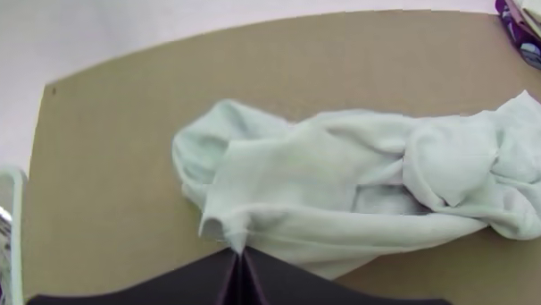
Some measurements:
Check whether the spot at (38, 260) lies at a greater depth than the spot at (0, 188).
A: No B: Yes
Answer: A
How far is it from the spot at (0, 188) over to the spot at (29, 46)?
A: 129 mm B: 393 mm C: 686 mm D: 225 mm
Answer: D
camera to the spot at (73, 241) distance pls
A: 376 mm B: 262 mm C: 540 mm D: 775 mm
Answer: B
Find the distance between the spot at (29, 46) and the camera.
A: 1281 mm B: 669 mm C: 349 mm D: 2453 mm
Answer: C
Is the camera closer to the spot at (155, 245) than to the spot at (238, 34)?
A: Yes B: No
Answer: A
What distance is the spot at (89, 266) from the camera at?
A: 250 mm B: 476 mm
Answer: A
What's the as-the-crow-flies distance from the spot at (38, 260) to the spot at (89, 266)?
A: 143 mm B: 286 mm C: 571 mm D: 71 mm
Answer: D
